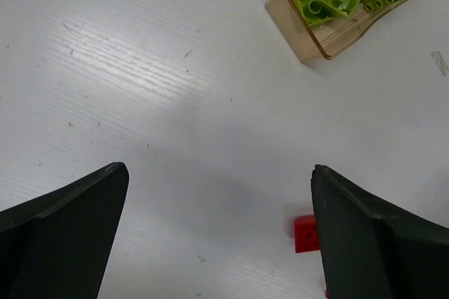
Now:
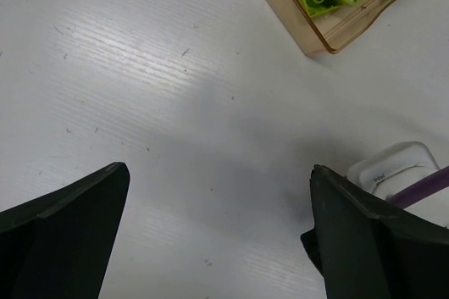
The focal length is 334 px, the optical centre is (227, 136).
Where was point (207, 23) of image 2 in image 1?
[209, 27]
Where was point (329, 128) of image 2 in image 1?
[321, 131]
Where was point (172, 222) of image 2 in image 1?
[168, 217]
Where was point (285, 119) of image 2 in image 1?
[280, 121]
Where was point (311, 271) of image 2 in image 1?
[300, 269]
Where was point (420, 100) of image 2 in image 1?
[405, 108]
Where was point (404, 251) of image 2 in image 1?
on the gripper
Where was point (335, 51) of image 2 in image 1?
[330, 57]
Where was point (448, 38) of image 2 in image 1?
[431, 53]
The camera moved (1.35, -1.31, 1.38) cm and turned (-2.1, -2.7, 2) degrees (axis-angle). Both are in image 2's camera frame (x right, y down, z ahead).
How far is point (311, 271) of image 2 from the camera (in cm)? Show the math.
Same point in image 1: (300, 269)
Lens distortion: small
Without the rotation = (300, 269) rotated by (2.1, 2.7, -2) degrees = (320, 254)
Shift in y = 254 - 271 = -17 px
Pixels from centre = 254 - 136 = 118 px
Depth = (focal length × move down - pixels from centre × move ahead) / shift = (334 × (-1.31) - 118 × 1.38) / (-17) = (-437.54 - 162.84) / (-17) = -600.38 / (-17) = 35.3 cm
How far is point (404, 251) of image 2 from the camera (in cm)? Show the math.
Same point in image 1: it moves with the camera, so can't triangulate
Depth ≈ 6.4 cm
